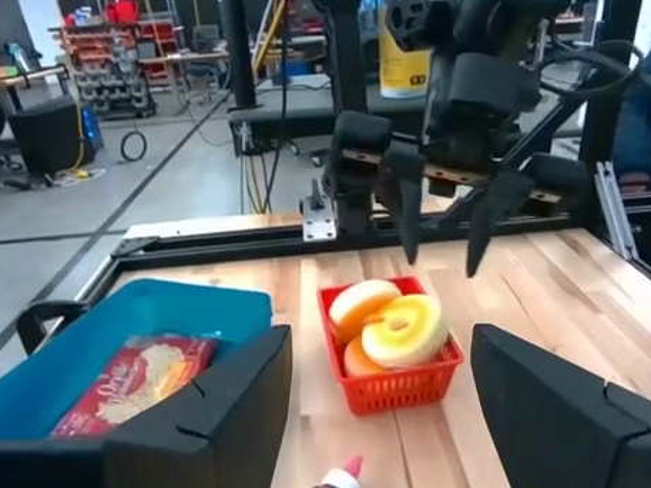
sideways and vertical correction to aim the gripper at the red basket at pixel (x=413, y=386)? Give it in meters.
0.052 to the right / 0.190 down
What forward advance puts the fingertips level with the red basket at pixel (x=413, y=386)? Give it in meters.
0.252
